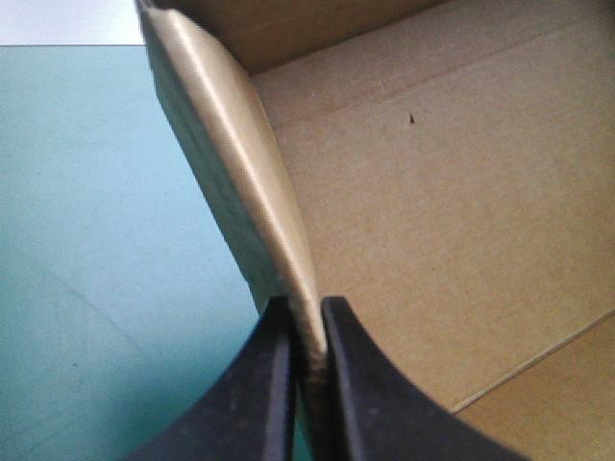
**depth of point 78,264
Reply in plain English.**
The scene depth at point 78,264 is 357 millimeters.

**Give me the direct distance from point 361,269 to point 76,244. Reply in plain English.**
The distance separating point 361,269 and point 76,244 is roughly 258 millimeters.

**Which sits closer to the camera, point 90,356 or point 361,269, in this frame? Reply in plain English.**
In the comparison between point 90,356 and point 361,269, the closer to the camera is point 361,269.

